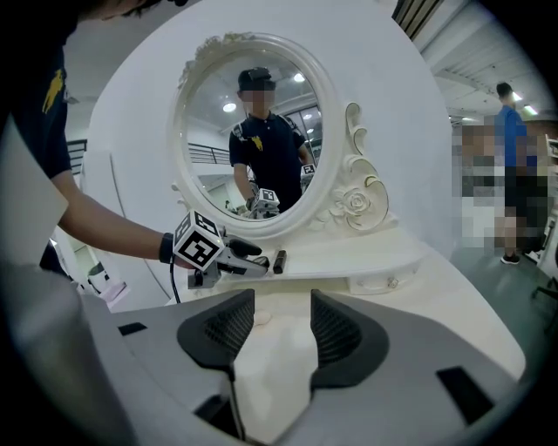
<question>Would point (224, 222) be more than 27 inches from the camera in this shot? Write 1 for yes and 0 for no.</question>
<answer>0</answer>
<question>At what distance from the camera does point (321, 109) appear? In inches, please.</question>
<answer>10.2</answer>
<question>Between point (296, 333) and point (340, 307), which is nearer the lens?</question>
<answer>point (340, 307)</answer>
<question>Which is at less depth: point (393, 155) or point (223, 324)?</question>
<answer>point (223, 324)</answer>
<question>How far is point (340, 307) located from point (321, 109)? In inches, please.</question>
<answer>15.5</answer>
